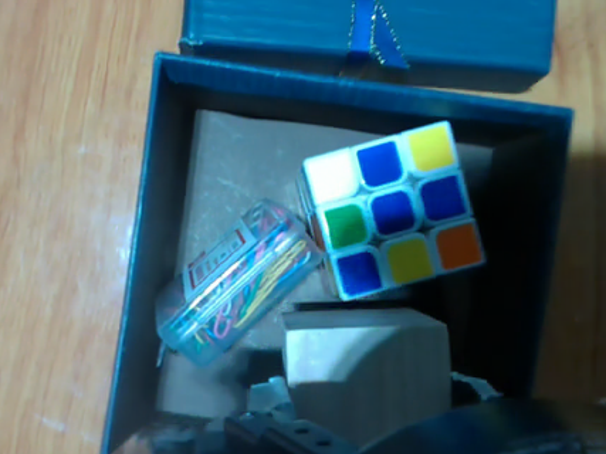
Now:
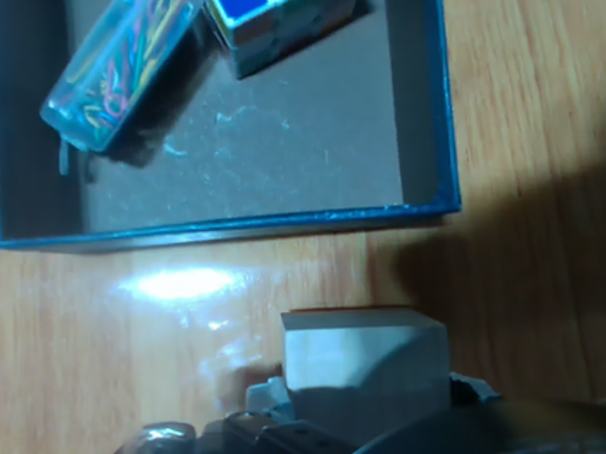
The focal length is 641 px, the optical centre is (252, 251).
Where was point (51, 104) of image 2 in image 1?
[170, 325]
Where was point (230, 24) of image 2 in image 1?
[342, 296]
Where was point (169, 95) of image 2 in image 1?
hidden
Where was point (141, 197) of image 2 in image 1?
[215, 376]
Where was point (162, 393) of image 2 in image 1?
out of view
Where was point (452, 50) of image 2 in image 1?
hidden
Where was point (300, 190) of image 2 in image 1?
hidden
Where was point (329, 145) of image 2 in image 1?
hidden
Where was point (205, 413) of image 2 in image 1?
out of view
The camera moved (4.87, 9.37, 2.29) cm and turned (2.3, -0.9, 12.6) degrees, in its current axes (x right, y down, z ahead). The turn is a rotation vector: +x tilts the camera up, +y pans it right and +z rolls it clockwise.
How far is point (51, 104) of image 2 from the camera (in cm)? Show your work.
In image 1: (170, 325)
Lens distortion: small
Corrected for the turn = (170, 325) rotated by (-2.3, 0.9, -12.6) degrees = (201, 366)
Parallax in y = 366 − 104 = 262 px
Pixels from centre = 366 − 251 = 115 px
Depth = (focal length × move down − pixels from centre × move ahead) / parallax = (641 × 9.37 − 115 × 2.29) / 262 = (6006.17 − 263.35) / 262 = 5742.82 / 262 = 21.9 cm
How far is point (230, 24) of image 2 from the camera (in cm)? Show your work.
In image 1: (342, 296)
Lens distortion: small
Corrected for the turn = (342, 296) rotated by (-2.3, 0.9, -12.6) degrees = (363, 300)
Parallax in y = 300 − 24 = 276 px
Pixels from centre = 300 − 251 = 49 px
Depth = (focal length × move down − pixels from centre × move ahead) / parallax = (641 × 9.37 − 49 × 2.29) / 276 = (6006.17 − 112.21) / 276 = 5893.96 / 276 = 21.4 cm
